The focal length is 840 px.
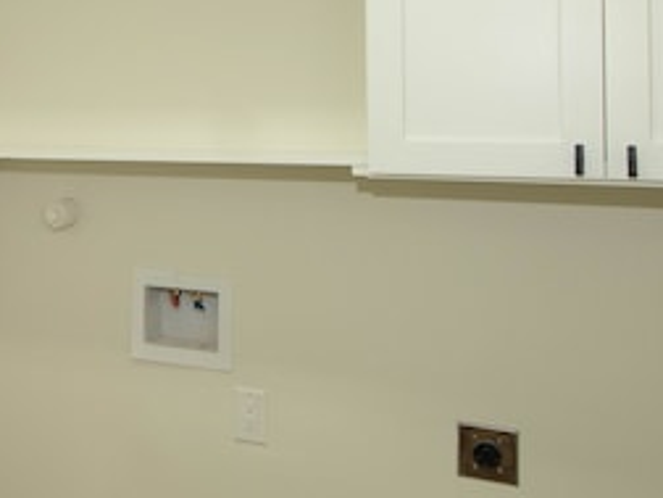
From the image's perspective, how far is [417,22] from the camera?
1.50 meters

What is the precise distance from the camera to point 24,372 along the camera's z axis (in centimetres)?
219

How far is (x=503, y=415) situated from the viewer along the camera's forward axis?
6.16 ft

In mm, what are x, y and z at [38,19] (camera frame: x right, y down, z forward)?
(-768, -603, 2129)

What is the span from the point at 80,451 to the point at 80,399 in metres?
0.15

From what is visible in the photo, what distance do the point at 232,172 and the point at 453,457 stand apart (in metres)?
0.81

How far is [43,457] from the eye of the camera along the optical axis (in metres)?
2.19

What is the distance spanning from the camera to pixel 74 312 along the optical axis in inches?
84.1

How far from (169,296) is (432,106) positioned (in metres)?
0.89

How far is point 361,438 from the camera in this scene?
1.96 m

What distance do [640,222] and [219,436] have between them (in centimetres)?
102

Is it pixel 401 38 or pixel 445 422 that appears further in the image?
pixel 445 422

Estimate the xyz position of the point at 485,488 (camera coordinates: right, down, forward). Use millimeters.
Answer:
(314, 517, 1893)

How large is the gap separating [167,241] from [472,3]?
0.93m

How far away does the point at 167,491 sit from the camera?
210 centimetres

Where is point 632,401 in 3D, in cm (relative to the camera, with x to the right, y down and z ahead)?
(57, 31, 182)

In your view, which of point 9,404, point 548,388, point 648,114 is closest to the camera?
point 648,114

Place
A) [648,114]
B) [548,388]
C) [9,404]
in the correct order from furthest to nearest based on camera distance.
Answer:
[9,404] > [548,388] > [648,114]

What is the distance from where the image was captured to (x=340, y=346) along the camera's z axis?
1.97 metres

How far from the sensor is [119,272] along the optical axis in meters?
2.10

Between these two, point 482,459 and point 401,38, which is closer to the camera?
point 401,38

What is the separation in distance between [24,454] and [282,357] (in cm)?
82
